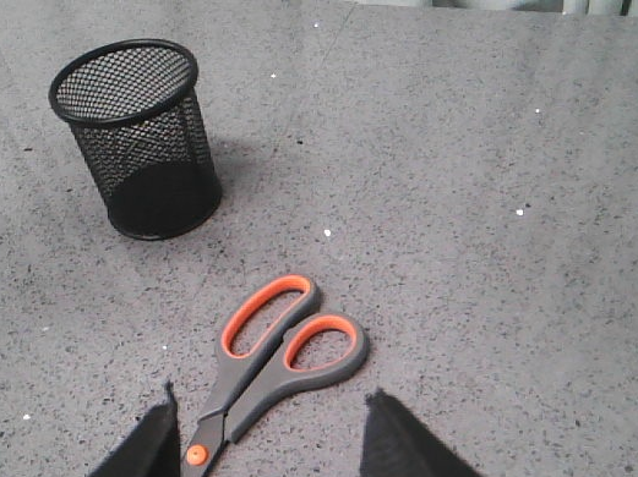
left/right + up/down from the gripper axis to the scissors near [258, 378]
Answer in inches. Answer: left: 0.3 in; down: 3.4 in
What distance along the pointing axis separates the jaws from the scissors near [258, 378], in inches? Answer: 7.0 in
